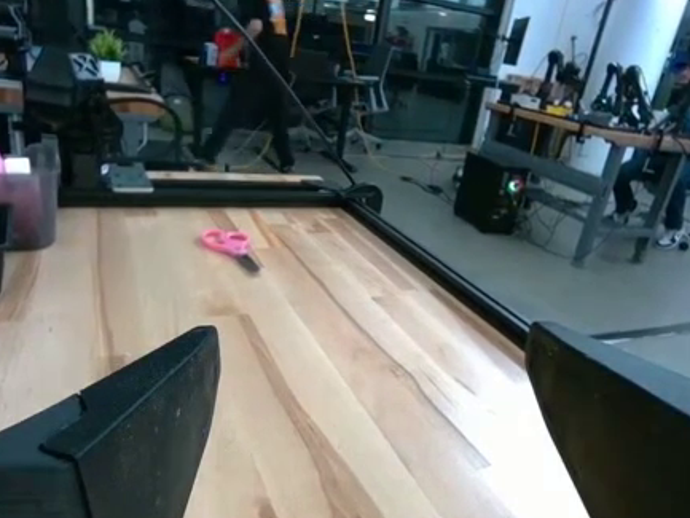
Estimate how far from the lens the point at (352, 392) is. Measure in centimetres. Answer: 38.5 centimetres
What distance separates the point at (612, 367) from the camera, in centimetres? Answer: 8.1 centimetres
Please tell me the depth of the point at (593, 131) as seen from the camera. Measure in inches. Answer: 114.6 inches
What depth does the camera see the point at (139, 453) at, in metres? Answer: 0.070 metres
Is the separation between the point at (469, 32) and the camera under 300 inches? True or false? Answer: true
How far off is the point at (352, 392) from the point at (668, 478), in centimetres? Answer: 32.6 centimetres
